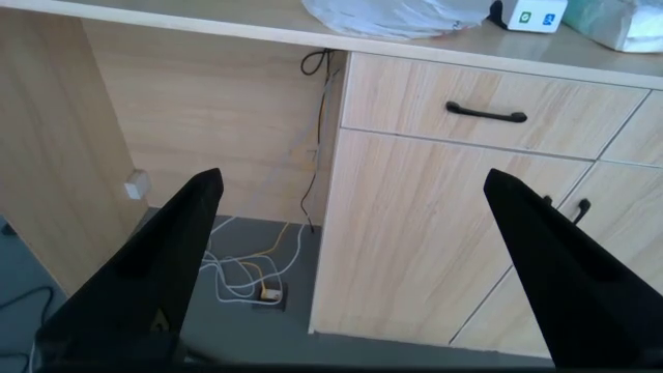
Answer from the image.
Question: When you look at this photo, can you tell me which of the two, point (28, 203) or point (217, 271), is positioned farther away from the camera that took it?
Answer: Point (217, 271).

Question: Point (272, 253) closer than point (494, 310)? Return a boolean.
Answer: False

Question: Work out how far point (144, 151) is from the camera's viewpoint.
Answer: 119.3 cm.

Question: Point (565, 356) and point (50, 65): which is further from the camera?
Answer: Point (50, 65).

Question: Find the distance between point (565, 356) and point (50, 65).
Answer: 110.6 cm.

